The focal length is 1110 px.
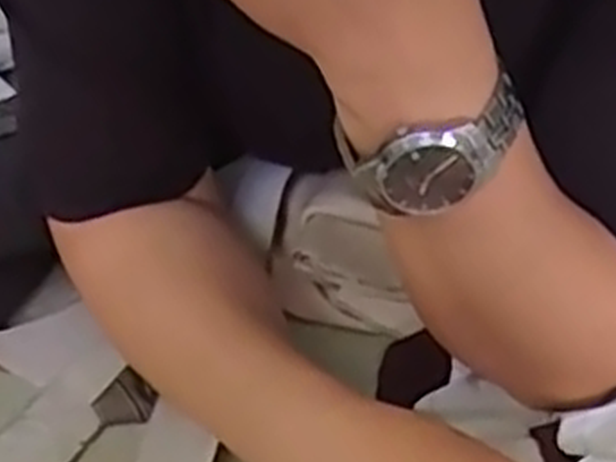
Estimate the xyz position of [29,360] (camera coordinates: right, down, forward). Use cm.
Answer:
(-13.9, 6.6, 56.4)

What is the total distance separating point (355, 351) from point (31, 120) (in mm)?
202

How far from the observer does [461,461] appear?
0.398 meters

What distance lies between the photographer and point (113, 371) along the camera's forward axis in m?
0.547

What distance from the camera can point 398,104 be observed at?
374 millimetres

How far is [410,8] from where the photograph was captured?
349 mm

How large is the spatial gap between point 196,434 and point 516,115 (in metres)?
0.212

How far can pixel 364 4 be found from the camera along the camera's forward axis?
1.129ft

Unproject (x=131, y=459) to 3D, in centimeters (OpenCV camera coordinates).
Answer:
(-7.9, 10.3, 49.8)

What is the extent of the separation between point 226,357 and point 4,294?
0.168m

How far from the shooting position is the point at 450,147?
1.221 ft

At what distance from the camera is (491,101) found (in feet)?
1.223

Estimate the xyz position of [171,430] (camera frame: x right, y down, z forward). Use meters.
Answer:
(-0.063, 0.091, 0.507)

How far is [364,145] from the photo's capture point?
38.9 cm

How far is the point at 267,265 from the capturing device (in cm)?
60.9
